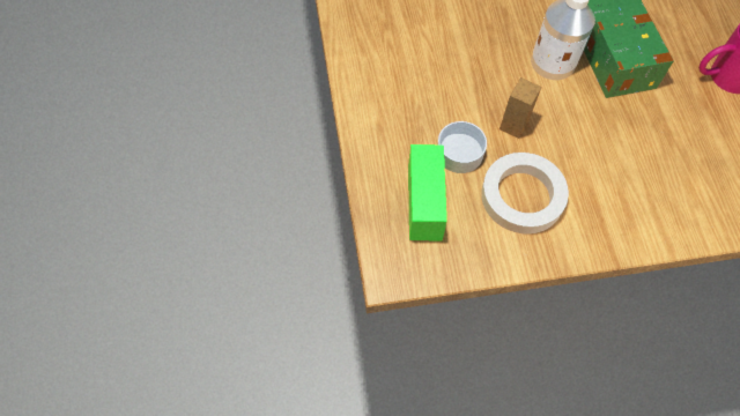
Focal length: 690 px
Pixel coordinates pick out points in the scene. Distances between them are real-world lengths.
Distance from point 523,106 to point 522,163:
7.8 centimetres
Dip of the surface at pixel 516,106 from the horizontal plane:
90 deg
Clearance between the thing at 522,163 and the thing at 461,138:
1.8 centimetres
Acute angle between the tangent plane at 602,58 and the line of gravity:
0 deg
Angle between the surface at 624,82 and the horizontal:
90 deg
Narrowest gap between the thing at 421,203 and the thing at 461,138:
0.5 centimetres
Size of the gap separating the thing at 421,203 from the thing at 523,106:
11.1 centimetres
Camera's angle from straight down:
27 deg
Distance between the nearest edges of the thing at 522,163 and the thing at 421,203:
5.7 centimetres
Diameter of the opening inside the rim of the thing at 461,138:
6.5 centimetres
